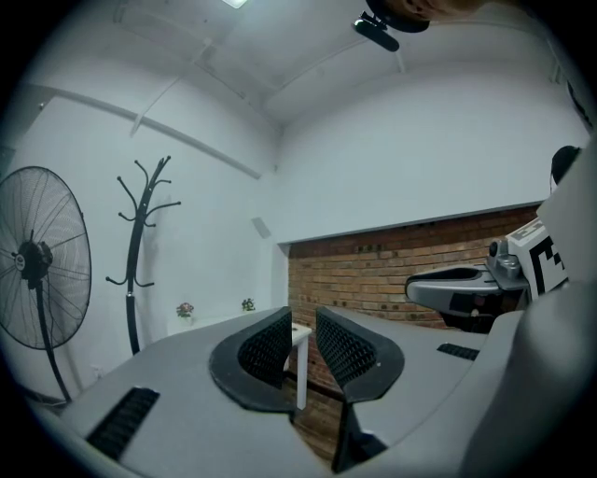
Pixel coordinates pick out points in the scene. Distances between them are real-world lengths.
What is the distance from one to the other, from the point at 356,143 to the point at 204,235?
145.9 cm

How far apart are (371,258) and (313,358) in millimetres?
1006

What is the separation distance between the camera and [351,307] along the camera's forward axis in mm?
960

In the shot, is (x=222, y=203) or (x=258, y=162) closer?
(x=222, y=203)

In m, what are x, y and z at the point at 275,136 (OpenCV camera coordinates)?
(-0.375, -1.407, 1.696)

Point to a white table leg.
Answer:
[300, 373]

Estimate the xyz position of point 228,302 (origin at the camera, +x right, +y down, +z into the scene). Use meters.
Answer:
(-0.621, 0.541, 1.038)

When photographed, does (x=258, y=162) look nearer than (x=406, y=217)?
No

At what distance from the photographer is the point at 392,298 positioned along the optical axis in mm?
805

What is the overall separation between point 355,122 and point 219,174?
135.5 cm

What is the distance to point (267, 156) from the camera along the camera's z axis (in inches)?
60.40

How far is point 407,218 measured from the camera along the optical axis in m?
0.738

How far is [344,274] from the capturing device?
1048 mm

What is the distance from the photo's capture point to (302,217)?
1.220 m

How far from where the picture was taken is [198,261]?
0.915 meters

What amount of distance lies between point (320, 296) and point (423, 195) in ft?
3.456

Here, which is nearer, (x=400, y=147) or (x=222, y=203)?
(x=400, y=147)

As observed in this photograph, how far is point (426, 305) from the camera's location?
0.113m
